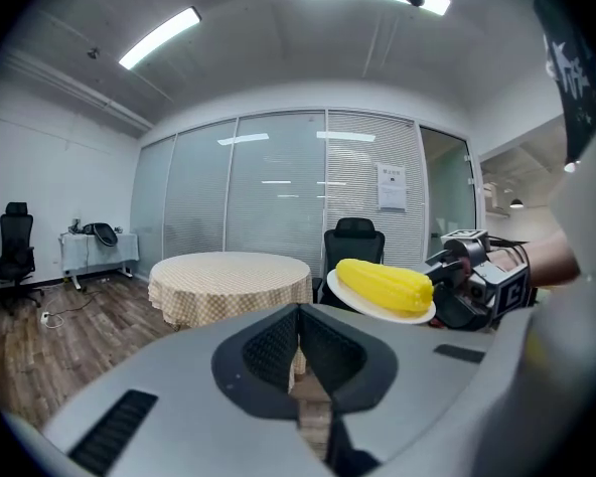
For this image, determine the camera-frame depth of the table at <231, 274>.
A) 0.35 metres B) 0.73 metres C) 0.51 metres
B) 0.73 metres
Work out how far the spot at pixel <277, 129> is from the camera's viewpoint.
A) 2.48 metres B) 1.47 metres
B) 1.47 metres
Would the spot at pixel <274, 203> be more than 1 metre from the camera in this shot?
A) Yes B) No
A) Yes
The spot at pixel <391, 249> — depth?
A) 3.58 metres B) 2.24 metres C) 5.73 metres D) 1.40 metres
D) 1.40 metres
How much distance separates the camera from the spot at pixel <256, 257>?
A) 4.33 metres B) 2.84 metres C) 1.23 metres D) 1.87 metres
C) 1.23 metres
